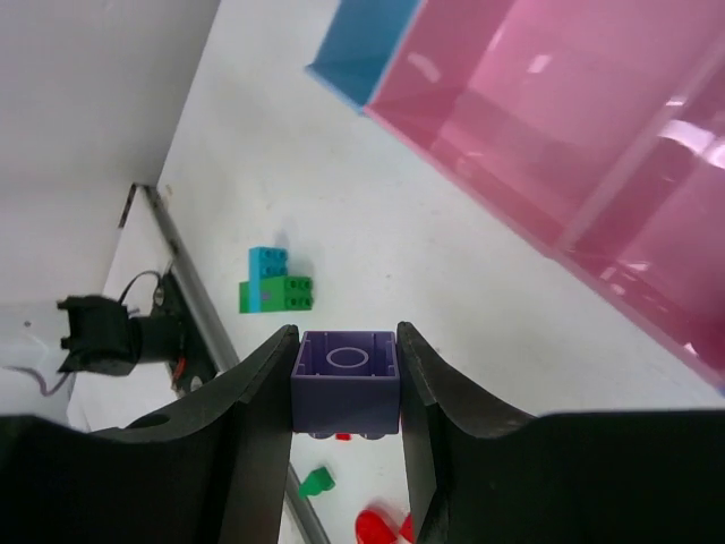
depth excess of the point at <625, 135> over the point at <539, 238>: 4cm
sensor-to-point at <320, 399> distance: 12cm
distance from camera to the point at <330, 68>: 32cm
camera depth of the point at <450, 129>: 31cm
